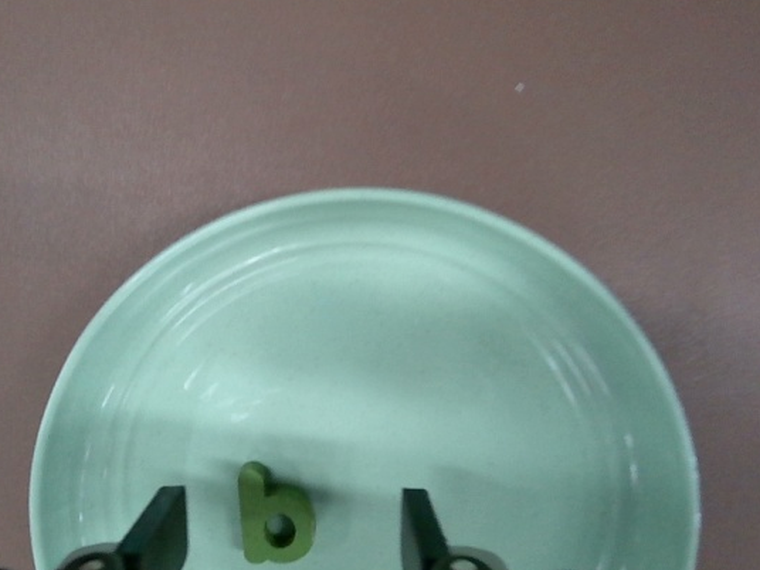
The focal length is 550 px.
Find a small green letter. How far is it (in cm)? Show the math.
Location: (275, 511)
Edges: (242, 514), (311, 508)
Apparent size = sqrt((311 - 242)^2 + (514 - 508)^2) = 69 px
Real size: about 2.2 cm
Distance = focal length * real size / apparent size = 550 * 2.2 / 69 = 17.5 cm
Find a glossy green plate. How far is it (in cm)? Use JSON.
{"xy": [370, 343], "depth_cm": 18.1}
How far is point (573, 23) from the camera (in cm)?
17.3
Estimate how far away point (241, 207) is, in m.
0.181
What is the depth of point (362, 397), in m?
0.183
